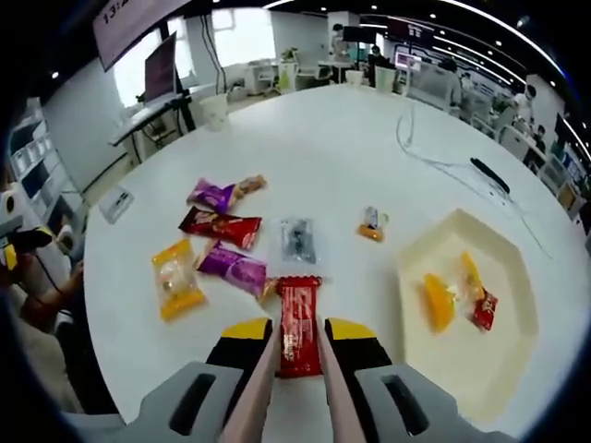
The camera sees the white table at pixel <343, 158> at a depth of 11.0 inches.
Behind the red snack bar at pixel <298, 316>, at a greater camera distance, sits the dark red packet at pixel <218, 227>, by 2.6 inches.
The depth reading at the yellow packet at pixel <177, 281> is 5.8 inches.
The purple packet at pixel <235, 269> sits 6.1 inches from the camera.
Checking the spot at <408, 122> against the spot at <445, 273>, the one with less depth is the spot at <445, 273>.
